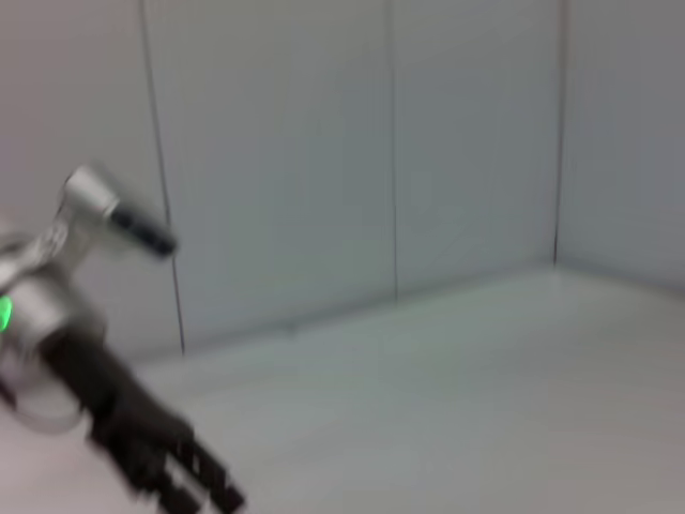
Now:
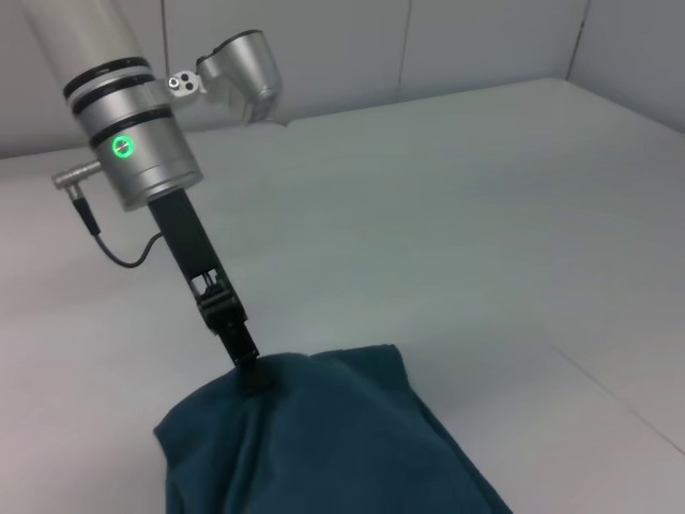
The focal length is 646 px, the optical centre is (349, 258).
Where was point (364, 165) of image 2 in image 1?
[372, 357]
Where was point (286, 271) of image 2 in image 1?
[303, 470]
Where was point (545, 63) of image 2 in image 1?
[531, 250]
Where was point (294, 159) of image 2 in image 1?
[303, 359]
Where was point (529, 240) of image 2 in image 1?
[551, 410]
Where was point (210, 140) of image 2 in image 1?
[219, 353]
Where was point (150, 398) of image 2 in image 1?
out of view
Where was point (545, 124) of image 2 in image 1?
[543, 302]
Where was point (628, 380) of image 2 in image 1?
out of view
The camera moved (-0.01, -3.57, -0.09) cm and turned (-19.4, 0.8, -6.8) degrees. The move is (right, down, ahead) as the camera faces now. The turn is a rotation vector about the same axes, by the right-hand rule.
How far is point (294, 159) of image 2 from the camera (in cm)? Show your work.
Same point in image 1: (303, 359)
Lens distortion: small
With the camera's turn undone = (303, 359) rotated by (19.4, -0.8, 6.8) degrees = (295, 132)
Parallax in y = 132 − 159 = -27 px
Pixels from centre = 132 − 258 = -126 px
Depth = (focal length × move down − pixels from centre × move ahead) ÷ parallax = (646 × (-3.57) − (-126) × (-0.09)) ÷ (-27) = (-2306.22 − 11.34) ÷ (-27) = -2317.56 ÷ (-27) = 85.8 cm
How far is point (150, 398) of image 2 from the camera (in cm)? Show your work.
Same point in image 1: out of view, so can't triangulate
Depth ≈ 51.4 cm
